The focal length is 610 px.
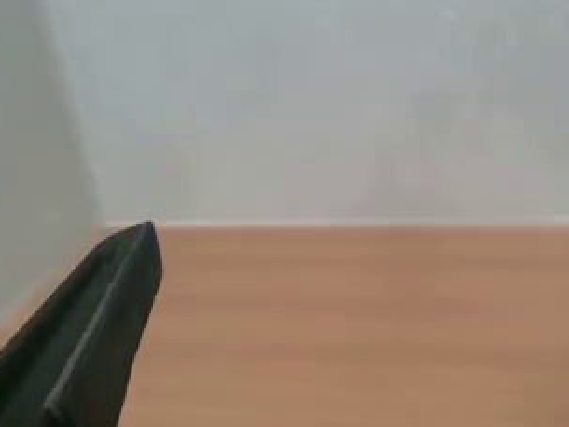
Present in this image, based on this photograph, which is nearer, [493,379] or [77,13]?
[493,379]

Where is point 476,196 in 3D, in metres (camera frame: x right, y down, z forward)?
(0.300, -0.027, 0.933)

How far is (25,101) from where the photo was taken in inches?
36.92

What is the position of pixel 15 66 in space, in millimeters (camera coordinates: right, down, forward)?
(-380, -208, 925)

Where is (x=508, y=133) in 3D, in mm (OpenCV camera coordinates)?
(329, -119, 880)

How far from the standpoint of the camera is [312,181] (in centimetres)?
98.0

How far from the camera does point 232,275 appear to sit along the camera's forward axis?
2.918ft

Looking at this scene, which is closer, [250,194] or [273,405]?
[273,405]

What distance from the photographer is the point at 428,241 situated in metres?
0.919

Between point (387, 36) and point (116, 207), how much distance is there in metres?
0.537

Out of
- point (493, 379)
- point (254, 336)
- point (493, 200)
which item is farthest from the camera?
point (493, 200)

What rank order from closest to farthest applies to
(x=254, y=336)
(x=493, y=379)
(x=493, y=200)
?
(x=493, y=379) → (x=254, y=336) → (x=493, y=200)

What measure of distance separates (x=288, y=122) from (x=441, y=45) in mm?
250

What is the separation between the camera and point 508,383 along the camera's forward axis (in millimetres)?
604

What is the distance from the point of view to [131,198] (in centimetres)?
106.6

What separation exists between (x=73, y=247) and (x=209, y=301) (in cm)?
31.4

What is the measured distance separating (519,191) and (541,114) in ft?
0.398

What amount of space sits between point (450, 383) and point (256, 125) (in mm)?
512

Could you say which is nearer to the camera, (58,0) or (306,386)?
(306,386)

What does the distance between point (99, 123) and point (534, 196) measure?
0.695 meters

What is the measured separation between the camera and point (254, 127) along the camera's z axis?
37.87 inches

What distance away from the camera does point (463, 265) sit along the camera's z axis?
84.2 cm

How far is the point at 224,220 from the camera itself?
1.046 metres
